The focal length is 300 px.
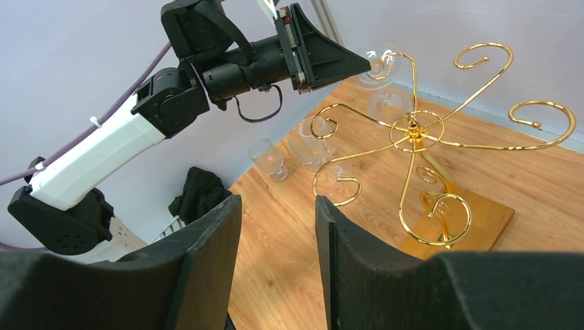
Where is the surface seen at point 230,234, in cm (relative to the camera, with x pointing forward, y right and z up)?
(11.7, -2.3, -2.8)

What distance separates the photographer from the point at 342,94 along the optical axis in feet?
3.009

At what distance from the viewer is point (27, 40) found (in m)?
0.563

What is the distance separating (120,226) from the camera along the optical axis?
1.618 ft

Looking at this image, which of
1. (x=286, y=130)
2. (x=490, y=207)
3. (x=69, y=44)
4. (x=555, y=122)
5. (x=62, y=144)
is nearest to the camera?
(x=490, y=207)

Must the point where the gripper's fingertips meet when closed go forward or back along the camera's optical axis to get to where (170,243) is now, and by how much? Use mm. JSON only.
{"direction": "back", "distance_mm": 64}

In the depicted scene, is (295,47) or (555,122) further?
(555,122)

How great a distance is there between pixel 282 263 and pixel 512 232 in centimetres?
44.4

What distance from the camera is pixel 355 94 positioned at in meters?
0.889

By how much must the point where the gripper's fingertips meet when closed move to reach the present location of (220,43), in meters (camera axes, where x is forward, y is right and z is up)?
(0.188, -0.073, 0.156)

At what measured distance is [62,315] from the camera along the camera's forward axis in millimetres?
36

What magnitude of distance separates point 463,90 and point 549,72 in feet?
0.603

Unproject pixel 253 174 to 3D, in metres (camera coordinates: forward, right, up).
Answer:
(0.894, -0.109, -0.033)

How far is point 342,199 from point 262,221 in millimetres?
217

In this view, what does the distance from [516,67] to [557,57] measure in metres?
0.067

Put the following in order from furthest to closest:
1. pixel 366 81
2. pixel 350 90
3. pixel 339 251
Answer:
pixel 350 90 → pixel 366 81 → pixel 339 251

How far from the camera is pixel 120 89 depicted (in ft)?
2.245

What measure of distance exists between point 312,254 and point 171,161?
0.473 metres

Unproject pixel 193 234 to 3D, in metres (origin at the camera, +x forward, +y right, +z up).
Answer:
(0.093, -0.030, -0.023)

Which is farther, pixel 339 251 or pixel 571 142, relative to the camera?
pixel 571 142

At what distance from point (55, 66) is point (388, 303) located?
0.777 meters

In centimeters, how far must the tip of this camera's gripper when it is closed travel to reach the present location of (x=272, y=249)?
58.7

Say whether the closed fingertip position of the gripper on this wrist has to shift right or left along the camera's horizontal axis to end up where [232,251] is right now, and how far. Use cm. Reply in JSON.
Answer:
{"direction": "left", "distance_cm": 1.8}

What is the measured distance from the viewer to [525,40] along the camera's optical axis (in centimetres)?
48.9

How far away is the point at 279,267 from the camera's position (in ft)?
2.193

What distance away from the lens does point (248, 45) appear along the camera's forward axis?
346 millimetres

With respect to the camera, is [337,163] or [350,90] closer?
[337,163]
